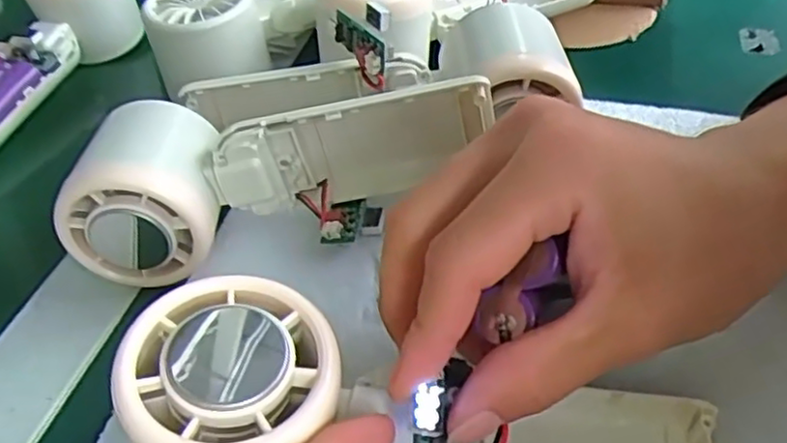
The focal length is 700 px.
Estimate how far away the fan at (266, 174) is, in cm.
27.7
